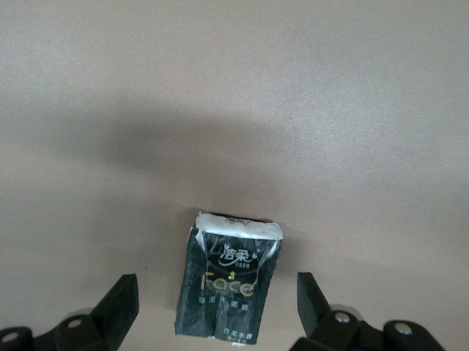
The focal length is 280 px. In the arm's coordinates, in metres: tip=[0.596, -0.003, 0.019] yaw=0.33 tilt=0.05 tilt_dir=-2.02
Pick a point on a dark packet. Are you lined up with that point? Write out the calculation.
Dark packet: pixel (228, 284)
Spot straight below the gripper: (217, 279)
Gap right in the image ~ 0.007 m
Gap up in the image ~ -0.001 m
Image right, in the arm's axes = (cos(yaw), sin(yaw)) = (cos(0.33), sin(0.33)) = (0.946, 0.324)
Image up, in the arm's axes = (-sin(yaw), cos(yaw)) = (-0.324, 0.946)
Move = gap right * image right + gap up * image up = 0.007 * (0.946, 0.324) + (-0.001) * (-0.324, 0.946) = (0.007, 0.001) m
Goal = tip + move = (0.596, -0.003) + (0.007, 0.001) = (0.603, -0.002) m
Length of the move = sqrt(0.007**2 + 0.001**2) = 0.007 m
Lined up (within 0.02 m)? 0.007 < 0.02, so yes
